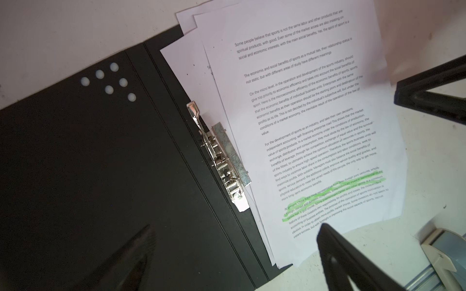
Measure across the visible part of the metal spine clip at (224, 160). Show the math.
Actual size: about 12.3 cm
Edge pixels: (193, 101), (245, 199)
Apparent size = sqrt((245 - 193)^2 + (199 - 101)^2) = 111 px
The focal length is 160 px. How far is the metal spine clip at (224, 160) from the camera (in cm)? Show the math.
Distance from the camera = focal length * actual size / apparent size = 160 * 12.3 / 111 = 17.7 cm
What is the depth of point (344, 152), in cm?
21.7
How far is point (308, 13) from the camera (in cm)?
18.8
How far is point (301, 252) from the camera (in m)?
0.223
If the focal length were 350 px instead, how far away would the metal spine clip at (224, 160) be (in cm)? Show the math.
Distance from the camera = focal length * actual size / apparent size = 350 * 12.3 / 111 = 38.8 cm
